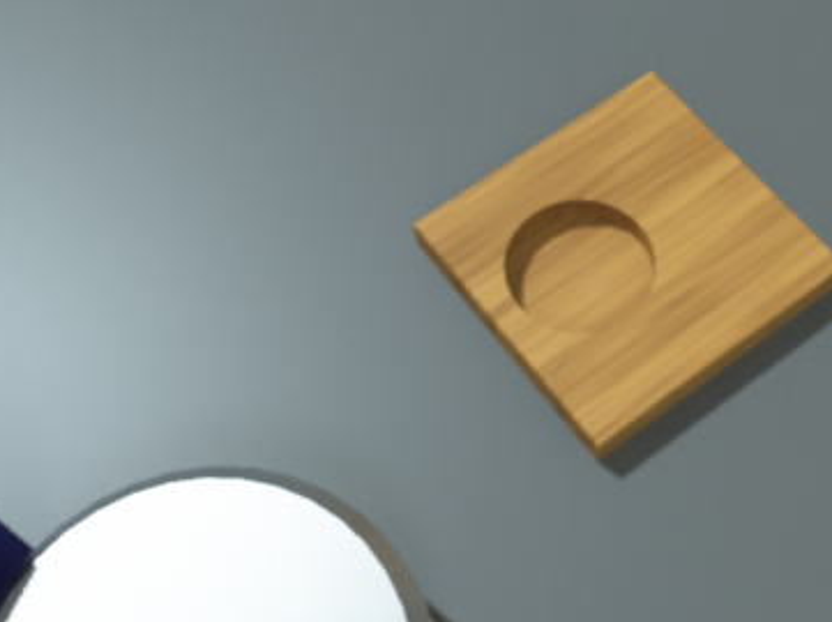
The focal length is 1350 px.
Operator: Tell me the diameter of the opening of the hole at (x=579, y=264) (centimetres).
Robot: 3.4
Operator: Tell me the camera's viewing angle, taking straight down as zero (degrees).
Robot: 27
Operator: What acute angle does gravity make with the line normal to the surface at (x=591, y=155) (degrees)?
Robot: 0
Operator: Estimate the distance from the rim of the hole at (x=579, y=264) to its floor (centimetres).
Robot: 0.7
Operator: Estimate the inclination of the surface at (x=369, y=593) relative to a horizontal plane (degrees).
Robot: 0
